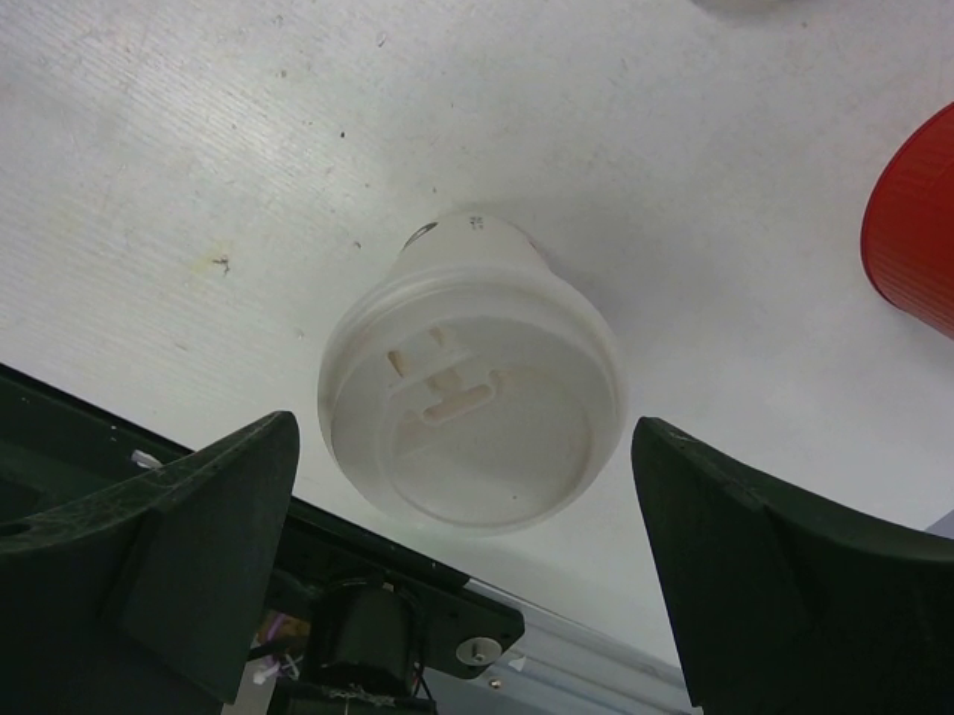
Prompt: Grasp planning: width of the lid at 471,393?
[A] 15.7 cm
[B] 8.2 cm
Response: B

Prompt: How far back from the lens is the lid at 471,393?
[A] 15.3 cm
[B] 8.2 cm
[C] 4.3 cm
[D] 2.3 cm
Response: A

